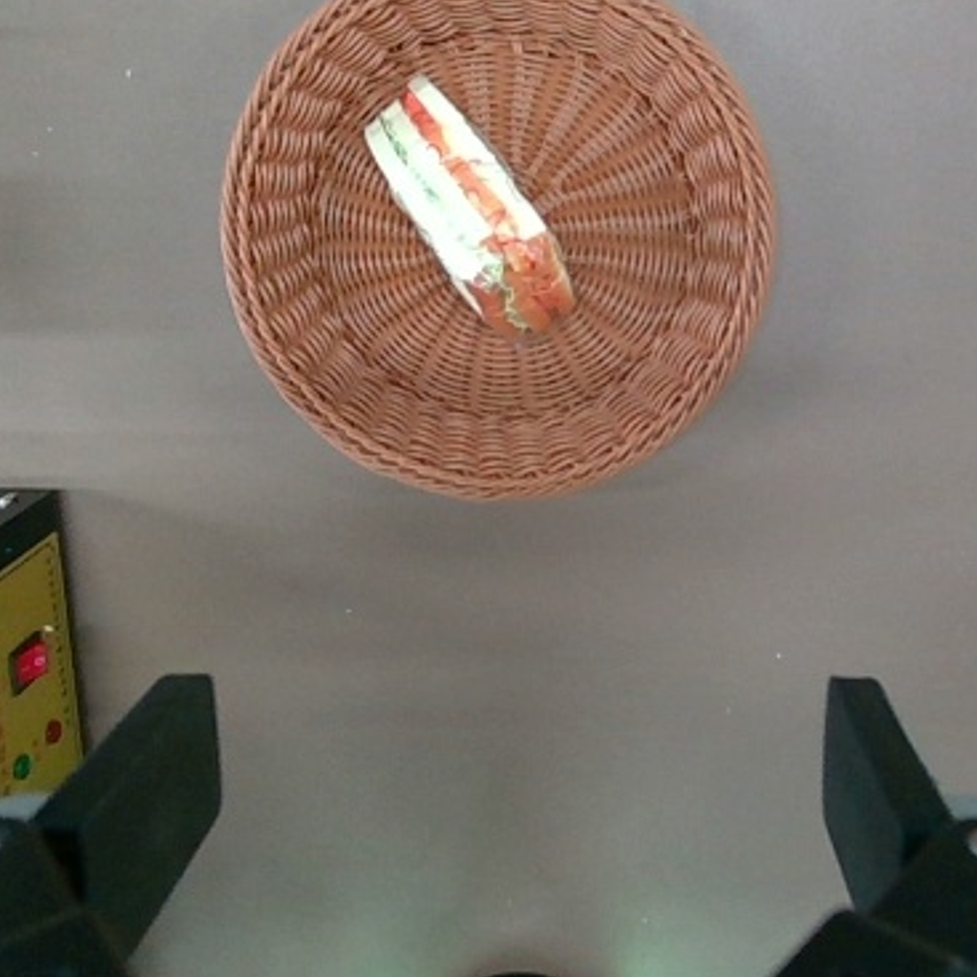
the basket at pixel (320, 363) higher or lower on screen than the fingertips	higher
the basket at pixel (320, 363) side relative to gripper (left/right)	left
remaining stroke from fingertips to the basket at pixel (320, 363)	0.417 m
